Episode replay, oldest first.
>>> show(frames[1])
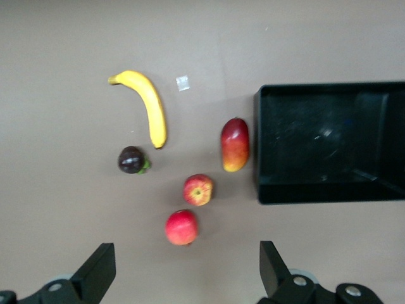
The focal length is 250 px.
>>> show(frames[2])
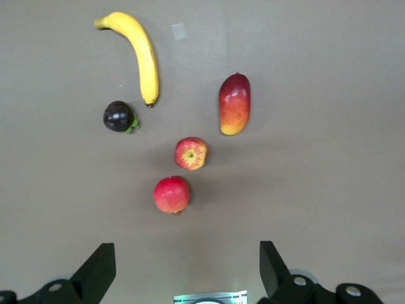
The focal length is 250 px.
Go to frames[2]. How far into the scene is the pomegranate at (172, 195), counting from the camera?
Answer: 0.513 metres
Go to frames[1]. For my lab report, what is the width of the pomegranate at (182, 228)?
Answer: 0.079 metres
